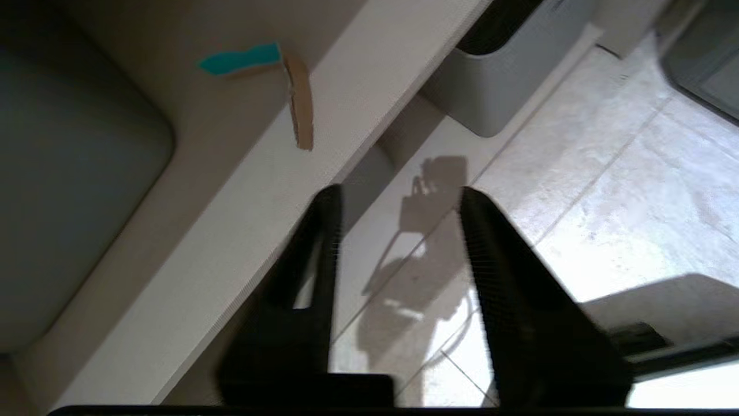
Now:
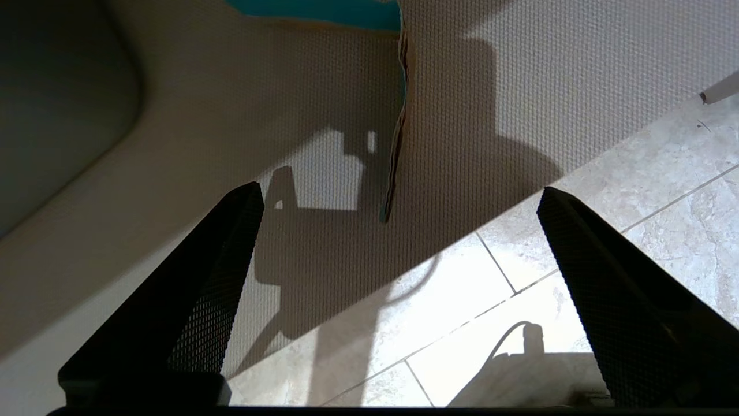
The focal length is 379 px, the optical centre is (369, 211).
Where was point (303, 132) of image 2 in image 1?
[254, 128]
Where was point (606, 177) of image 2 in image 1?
[558, 141]
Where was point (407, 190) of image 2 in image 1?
[317, 142]
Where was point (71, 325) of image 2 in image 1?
[147, 280]
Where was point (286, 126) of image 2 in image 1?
[244, 129]
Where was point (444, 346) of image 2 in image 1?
[466, 325]
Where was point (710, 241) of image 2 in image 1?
[670, 166]
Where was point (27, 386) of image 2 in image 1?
[128, 326]
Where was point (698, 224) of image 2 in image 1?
[653, 155]
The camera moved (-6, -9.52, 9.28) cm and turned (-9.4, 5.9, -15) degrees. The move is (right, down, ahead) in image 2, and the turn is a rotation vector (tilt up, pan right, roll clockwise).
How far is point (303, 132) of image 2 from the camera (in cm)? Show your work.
Match in image 1: (254, 128)
Lens distortion: small
Without the rotation = (254, 128) rotated by (9.4, -5.9, 15) degrees = (239, 20)
Disparity in y = 20 - 132 = -112 px
Pixels from centre = 20 - 211 = -191 px
Depth = (focal length * move down - pixels from centre * move ahead) / disparity = (379 * (-9.52) - (-191) * 9.28) / (-112) = (-3608.08 - (-1772.48)) / (-112) = -1835.6 / (-112) = 16.4 cm
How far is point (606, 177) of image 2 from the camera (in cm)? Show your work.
Match in image 1: (558, 141)
Lens distortion: small
Without the rotation = (558, 141) rotated by (9.4, -5.9, 15) degrees = (536, 126)
Disparity in x = 536 - 606 = -70 px
Pixels from centre = 536 - 369 = 167 px
Depth = (focal length * move right - pixels from centre * move ahead) / disparity = (379 * (-6) - 167 * 9.28) / (-70) = (-2274 - 1549.76) / (-70) = -3823.76 / (-70) = 54.6 cm
